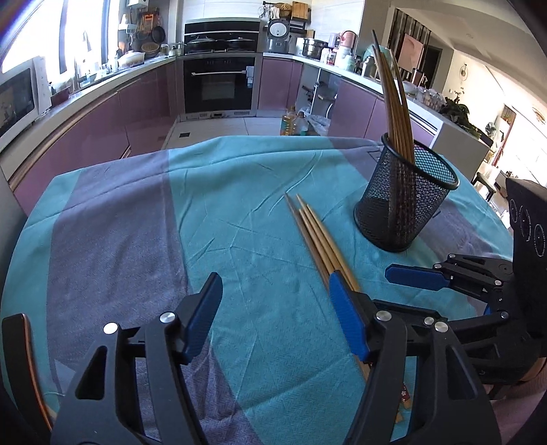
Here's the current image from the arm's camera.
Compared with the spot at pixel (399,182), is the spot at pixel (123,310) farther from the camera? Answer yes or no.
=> No
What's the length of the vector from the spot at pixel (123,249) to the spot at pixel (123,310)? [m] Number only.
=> 0.061
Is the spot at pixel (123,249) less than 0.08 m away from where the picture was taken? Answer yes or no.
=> No
